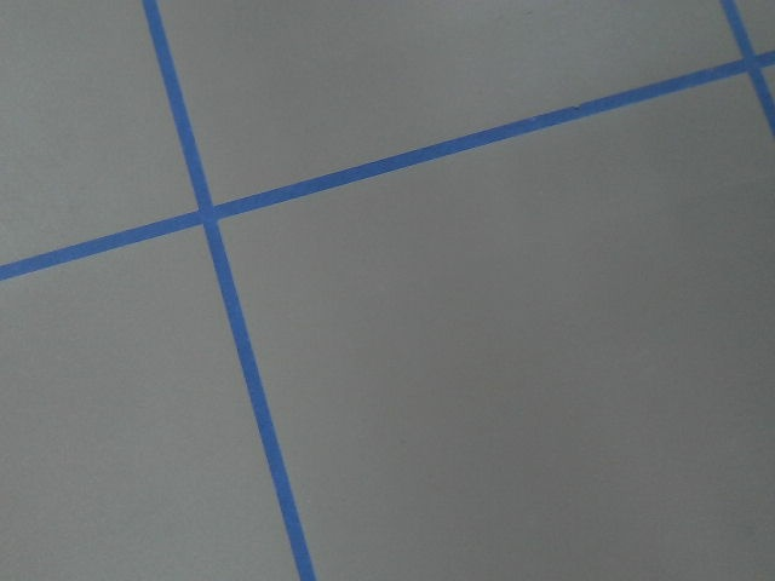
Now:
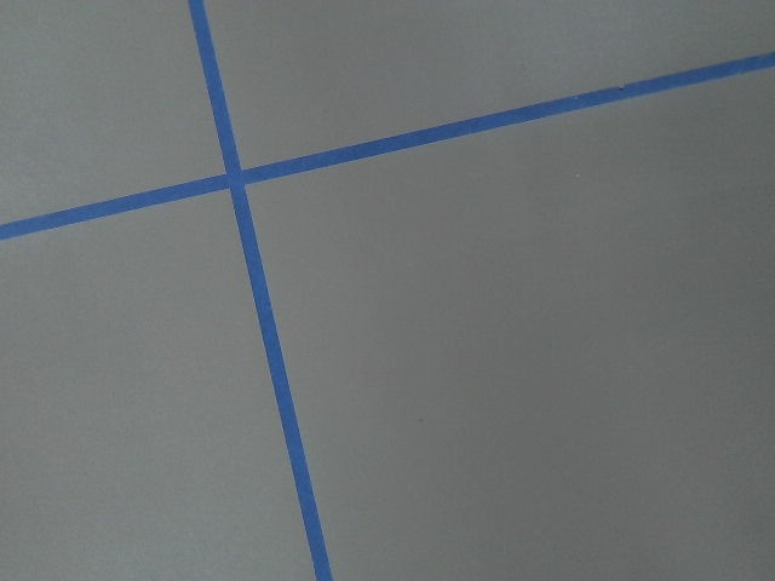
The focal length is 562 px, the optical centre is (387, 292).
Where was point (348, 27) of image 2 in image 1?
[310, 64]
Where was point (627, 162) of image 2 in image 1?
[587, 178]
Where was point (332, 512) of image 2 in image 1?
[318, 538]
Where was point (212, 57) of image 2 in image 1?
[181, 99]
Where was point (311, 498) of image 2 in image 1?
[297, 525]
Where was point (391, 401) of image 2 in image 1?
[371, 424]
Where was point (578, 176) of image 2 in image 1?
[540, 194]
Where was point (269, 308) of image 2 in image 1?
[246, 338]
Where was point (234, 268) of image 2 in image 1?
[210, 301]
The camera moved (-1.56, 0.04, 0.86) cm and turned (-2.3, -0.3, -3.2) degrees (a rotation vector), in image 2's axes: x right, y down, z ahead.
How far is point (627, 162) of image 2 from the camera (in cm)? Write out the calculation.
Match in image 1: (587, 178)
Lens distortion: small
Without the rotation = (587, 178) rotated by (2.3, 0.3, 3.2) degrees = (599, 166)
Disparity in x = 599 - 627 = -28 px
Pixels from centre = 599 - 387 = 212 px
Depth = (focal length × move right - pixels from centre × move ahead) / disparity = (562 × (-1.56) - 212 × 0.86) / (-28) = (-876.72 - 182.32) / (-28) = -1059.04 / (-28) = 37.8 cm
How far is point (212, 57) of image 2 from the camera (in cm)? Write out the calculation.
Match in image 1: (181, 99)
Lens distortion: small
Without the rotation = (181, 99) rotated by (2.3, 0.3, 3.2) degrees = (193, 62)
Disparity in x = 193 - 212 = -19 px
Pixels from centre = 193 - 387 = -194 px
Depth = (focal length × move right - pixels from centre × move ahead) / disparity = (562 × (-1.56) - (-194) × 0.86) / (-19) = (-876.72 - (-166.84)) / (-19) = -709.88 / (-19) = 37.4 cm
